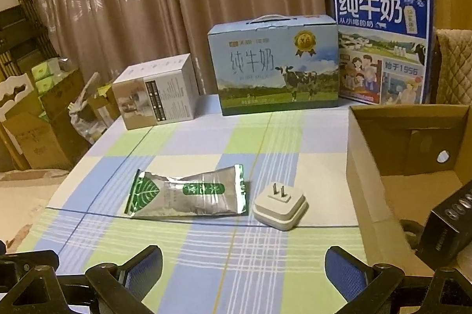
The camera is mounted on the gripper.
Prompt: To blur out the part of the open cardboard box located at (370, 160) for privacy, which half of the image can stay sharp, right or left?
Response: Left.

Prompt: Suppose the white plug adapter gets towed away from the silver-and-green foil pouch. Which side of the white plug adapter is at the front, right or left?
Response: Right.

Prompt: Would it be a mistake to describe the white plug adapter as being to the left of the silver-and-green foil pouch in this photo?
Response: Yes.

